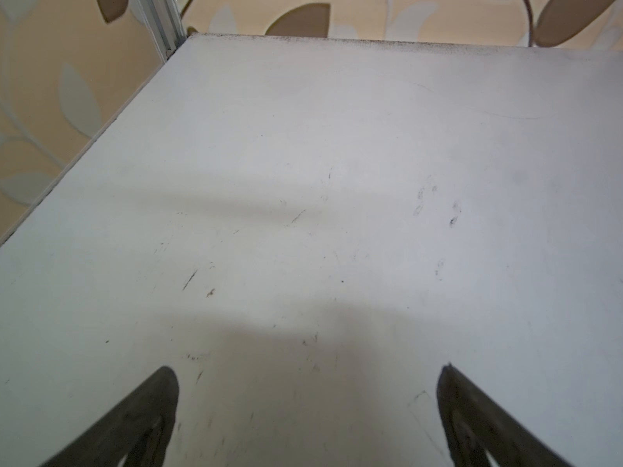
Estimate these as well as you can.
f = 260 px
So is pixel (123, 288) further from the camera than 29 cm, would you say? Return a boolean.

false

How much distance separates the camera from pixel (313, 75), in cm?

In camera coordinates, pixel (313, 75) has a depth of 30 cm.

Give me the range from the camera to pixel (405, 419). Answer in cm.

The depth of pixel (405, 419) is 13 cm.

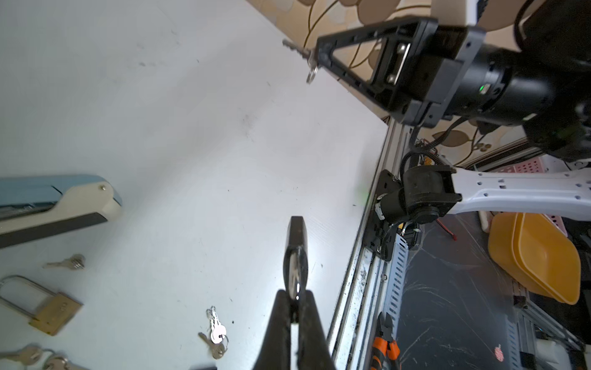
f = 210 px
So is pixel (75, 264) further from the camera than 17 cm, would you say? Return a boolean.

true

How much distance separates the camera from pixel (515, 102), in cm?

In camera coordinates, pixel (515, 102) has a depth of 17 cm.

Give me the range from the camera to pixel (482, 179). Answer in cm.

The depth of pixel (482, 179) is 33 cm.

